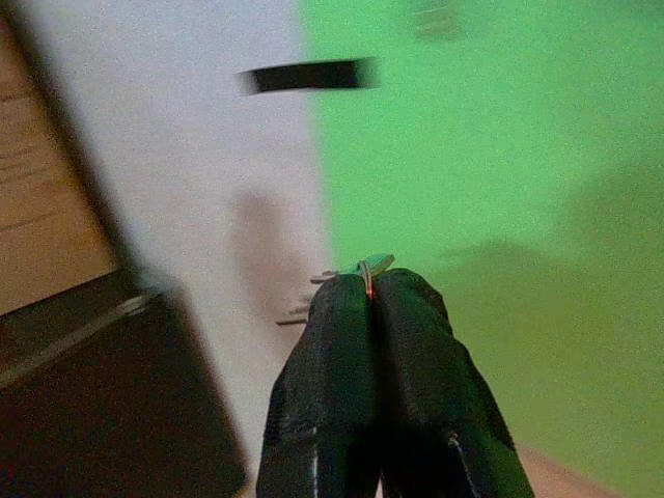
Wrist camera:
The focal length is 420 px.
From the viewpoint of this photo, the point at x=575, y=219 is 189 millimetres away.
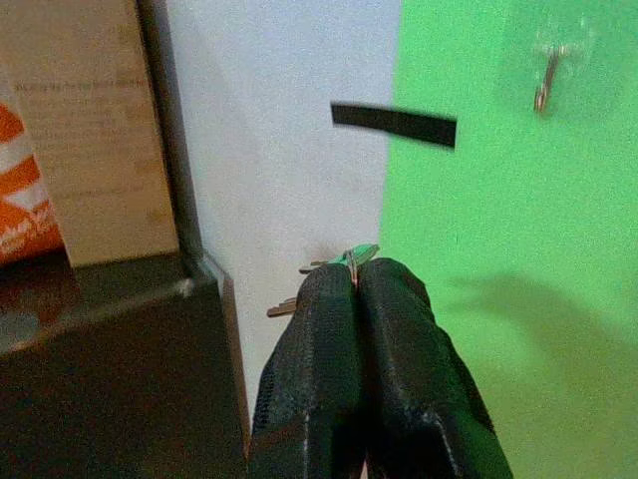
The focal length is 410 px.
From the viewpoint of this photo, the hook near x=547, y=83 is 178 millimetres away.
